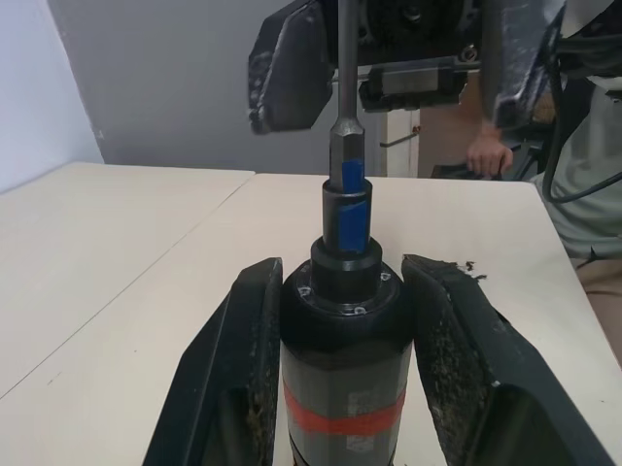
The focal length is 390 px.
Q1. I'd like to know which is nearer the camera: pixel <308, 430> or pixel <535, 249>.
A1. pixel <308, 430>

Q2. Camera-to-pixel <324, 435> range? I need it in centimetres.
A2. approx. 8.9 centimeters

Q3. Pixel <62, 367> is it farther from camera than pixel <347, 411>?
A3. yes

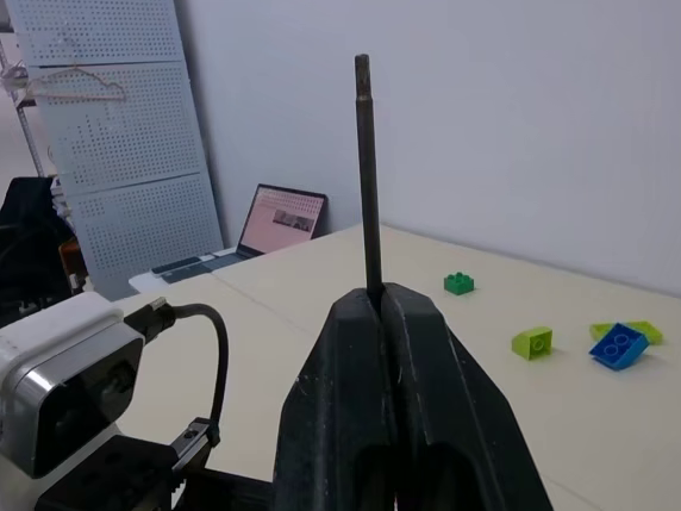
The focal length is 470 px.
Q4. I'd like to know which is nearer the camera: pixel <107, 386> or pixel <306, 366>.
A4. pixel <306, 366>

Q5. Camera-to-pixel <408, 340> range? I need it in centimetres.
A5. approx. 7.3 centimeters

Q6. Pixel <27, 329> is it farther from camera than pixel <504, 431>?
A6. yes

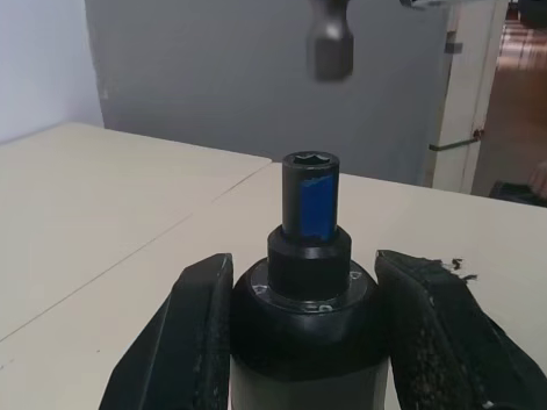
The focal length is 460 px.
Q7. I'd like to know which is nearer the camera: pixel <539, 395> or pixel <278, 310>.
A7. pixel <539, 395>

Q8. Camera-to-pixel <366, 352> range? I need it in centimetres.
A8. approx. 8.3 centimeters

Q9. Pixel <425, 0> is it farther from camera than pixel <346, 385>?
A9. yes

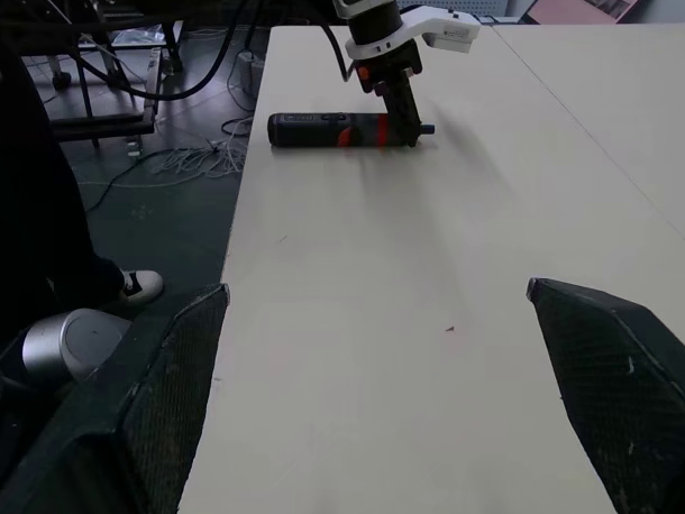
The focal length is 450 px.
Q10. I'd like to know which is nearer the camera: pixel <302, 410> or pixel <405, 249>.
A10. pixel <302, 410>

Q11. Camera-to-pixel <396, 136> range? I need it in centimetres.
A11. approx. 45.5 centimeters

